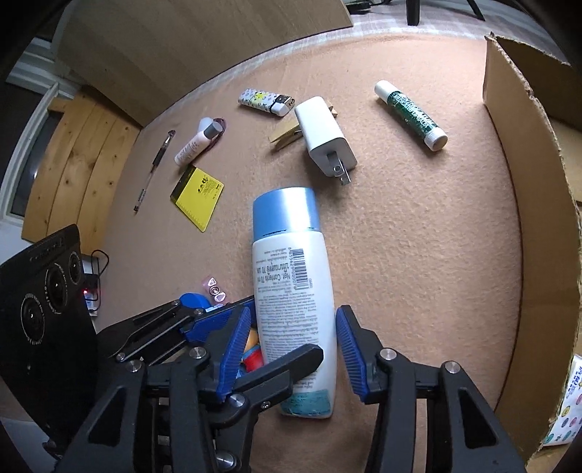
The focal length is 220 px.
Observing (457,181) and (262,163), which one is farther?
(262,163)

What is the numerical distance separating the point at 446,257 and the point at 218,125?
24.9 centimetres

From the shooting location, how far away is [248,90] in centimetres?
20.6

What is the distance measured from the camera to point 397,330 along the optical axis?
0.111 metres

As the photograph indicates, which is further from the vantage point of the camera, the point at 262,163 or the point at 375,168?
the point at 262,163

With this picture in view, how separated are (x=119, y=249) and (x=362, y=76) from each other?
1.506 ft

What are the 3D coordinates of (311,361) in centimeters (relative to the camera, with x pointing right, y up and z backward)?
(0.9, -5.3, -10.1)

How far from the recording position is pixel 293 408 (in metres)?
0.110

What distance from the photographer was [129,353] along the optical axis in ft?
0.312

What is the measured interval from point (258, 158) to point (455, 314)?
0.192 m

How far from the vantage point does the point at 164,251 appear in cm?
23.8

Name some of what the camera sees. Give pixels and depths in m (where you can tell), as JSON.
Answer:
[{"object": "green glue stick", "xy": [411, 114], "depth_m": 0.112}, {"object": "pen", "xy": [159, 155], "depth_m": 0.297}, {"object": "blue cap", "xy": [286, 212], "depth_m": 0.127}, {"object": "small tube", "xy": [196, 142], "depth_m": 0.218}, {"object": "cardboard box", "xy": [538, 218]}, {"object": "tan felt-covered counter", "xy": [418, 254], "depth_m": 0.113}]

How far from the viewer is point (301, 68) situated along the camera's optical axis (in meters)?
0.187

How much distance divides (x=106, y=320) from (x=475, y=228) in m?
0.591

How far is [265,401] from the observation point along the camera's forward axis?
2.88 inches

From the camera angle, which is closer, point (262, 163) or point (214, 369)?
point (214, 369)

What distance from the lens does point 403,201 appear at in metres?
0.122

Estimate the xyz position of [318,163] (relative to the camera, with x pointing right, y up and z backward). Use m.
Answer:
(0.016, 0.055, -0.132)
